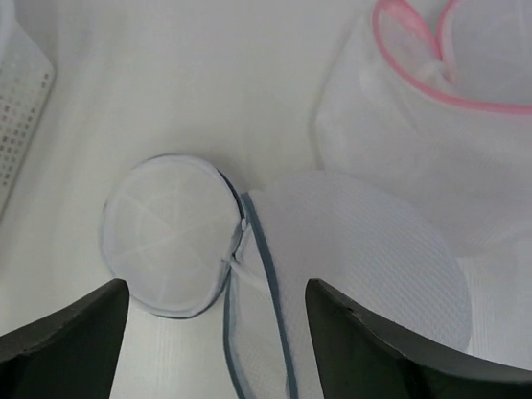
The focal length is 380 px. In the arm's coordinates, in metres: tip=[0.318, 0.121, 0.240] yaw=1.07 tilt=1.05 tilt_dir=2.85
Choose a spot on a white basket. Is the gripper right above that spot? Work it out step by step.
White basket: pixel (17, 74)
Spot straight below the gripper: (294, 285)
Offset right in the picture ≈ -0.266 m
Offset up in the picture ≈ 0.213 m
Picture right, in the arm's axes = (cos(yaw), sin(yaw)) = (cos(1.07), sin(1.07)) = (0.480, 0.877)
Picture up, in the arm's axes = (-sin(yaw), cos(yaw)) = (-0.877, 0.480)
Move = offset right × picture right + offset up × picture up = -0.266 × (0.480, 0.877) + 0.213 × (-0.877, 0.480) = (-0.314, -0.131) m
New position = tip + move = (0.318, 0.121) + (-0.314, -0.131) = (0.004, -0.010) m
Distance to move = √((-0.314)² + (-0.131)²) = 0.340 m
Lined up (within 0.02 m)? 0.340 ≥ 0.02, so no
